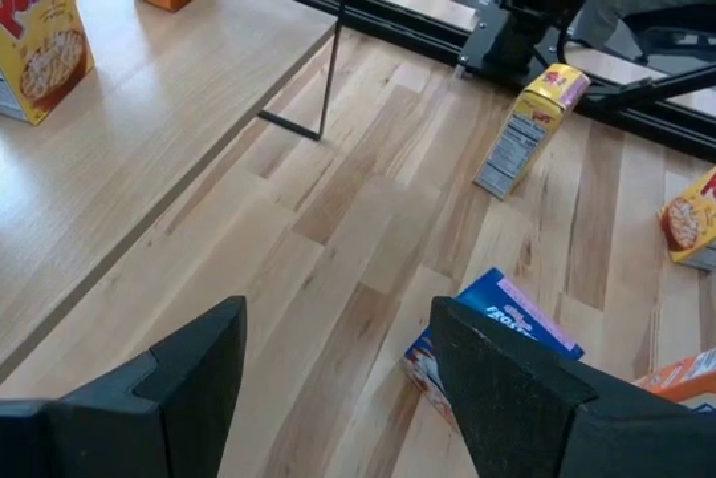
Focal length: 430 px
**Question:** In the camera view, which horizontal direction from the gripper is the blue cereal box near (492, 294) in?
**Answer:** Right.

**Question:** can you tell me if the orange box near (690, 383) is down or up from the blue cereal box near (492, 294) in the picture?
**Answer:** Down.

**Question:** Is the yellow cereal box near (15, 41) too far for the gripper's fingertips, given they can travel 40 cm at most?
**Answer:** No.

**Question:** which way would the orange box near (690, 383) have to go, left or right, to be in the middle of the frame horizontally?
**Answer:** Left.

